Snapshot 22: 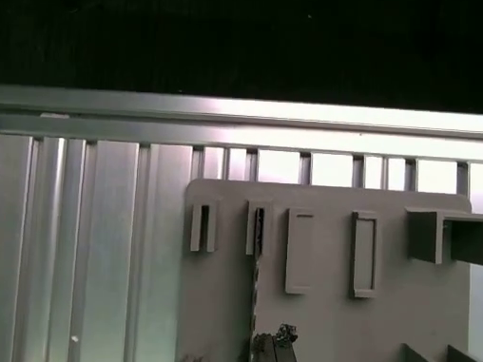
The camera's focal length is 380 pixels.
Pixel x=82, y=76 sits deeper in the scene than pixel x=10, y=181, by 81.5 cm.
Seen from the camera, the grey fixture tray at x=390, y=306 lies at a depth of 26.4 cm.
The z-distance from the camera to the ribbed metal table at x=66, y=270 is 27.2 cm.
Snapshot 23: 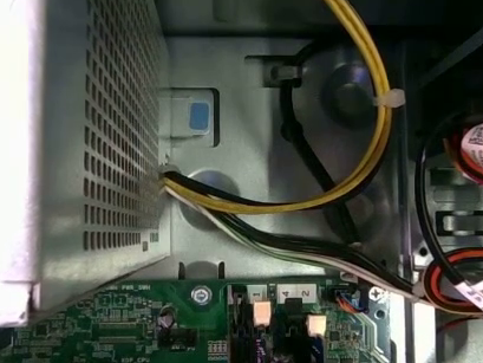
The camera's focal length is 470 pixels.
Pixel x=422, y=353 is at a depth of 19.8 cm.
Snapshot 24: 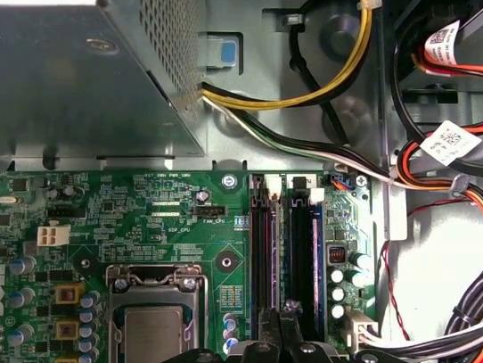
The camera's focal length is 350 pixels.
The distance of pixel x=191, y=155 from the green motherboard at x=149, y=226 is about 4.4 cm.
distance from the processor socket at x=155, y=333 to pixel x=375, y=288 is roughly 12.2 cm
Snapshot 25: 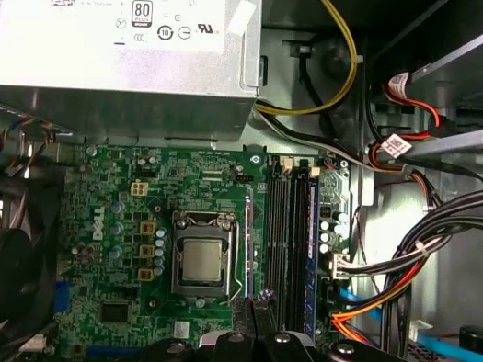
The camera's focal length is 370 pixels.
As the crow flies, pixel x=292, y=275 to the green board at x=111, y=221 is 14.9 cm.
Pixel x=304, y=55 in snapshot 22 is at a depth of 110.2 cm.
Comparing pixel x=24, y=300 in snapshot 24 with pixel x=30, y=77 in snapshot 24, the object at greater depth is pixel x=24, y=300 in snapshot 24.
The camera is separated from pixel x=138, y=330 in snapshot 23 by 18.8 cm.
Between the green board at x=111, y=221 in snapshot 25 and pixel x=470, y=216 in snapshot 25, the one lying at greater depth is the green board at x=111, y=221 in snapshot 25.
